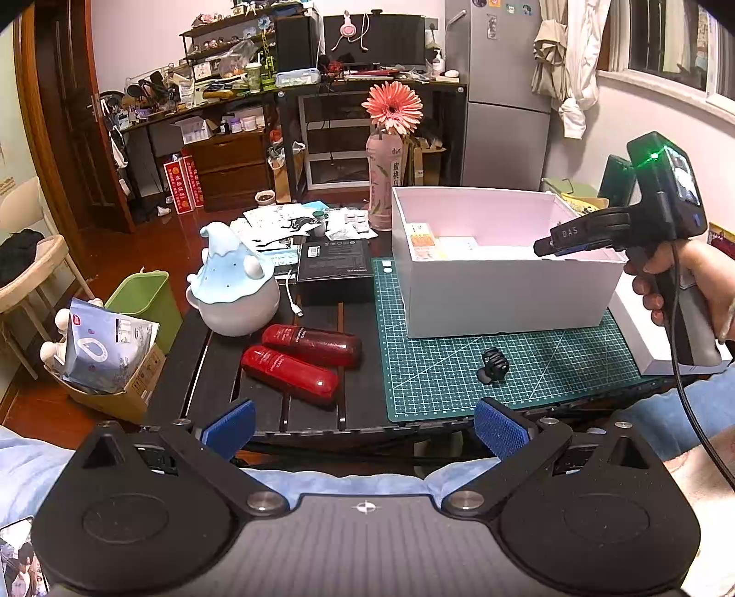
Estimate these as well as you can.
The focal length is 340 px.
For a two-finger grasp, how wide is the black box at pixel 336,267?
Answer:
101 mm
Could you estimate how far the blue-and-white ceramic pot at pixel 232,290 is from the camera?
Answer:
375 mm
Which is farther from the spot the photo was taken from, the green cutting mat at pixel 460,368 or the black box at pixel 336,267?
Answer:
The black box
Can you measure the black clip at pixel 494,370 to the green cutting mat at pixel 460,368?
Answer:
45 mm
So how far is the white open box at pixel 506,299 from the blue-and-white ceramic pot at pixel 232,290?
Answer:
318 mm
